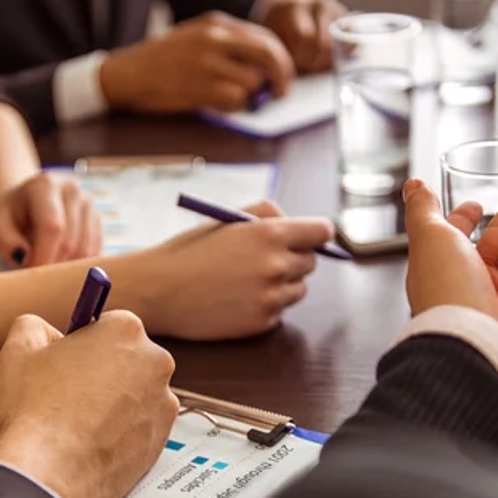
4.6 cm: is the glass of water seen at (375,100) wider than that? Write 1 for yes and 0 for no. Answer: 1
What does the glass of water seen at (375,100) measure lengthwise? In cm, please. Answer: 14
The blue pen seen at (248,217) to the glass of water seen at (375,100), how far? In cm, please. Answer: 22
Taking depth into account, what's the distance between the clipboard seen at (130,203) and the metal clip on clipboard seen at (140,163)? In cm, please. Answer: 8
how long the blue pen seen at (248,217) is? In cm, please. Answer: 13
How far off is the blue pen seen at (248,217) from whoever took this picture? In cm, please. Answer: 125
